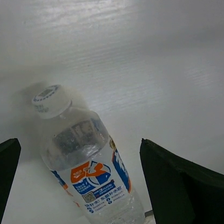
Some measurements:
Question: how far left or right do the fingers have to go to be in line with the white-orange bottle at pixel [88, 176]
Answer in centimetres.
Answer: 0.8cm to the right.

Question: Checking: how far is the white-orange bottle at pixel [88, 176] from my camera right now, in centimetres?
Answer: 19.4cm.

